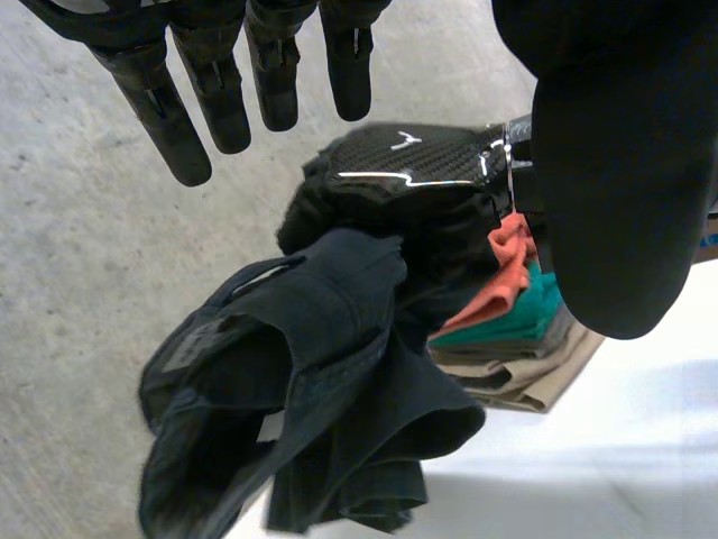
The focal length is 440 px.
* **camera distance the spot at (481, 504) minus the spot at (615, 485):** 2.2 inches
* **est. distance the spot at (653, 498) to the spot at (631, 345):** 8.8 inches
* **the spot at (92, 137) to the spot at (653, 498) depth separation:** 11.7 inches
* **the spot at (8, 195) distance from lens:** 21.5 inches
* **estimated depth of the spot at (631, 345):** 20.5 inches
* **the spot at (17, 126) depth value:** 22.5 inches
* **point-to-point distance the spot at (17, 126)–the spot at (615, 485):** 30.9 inches
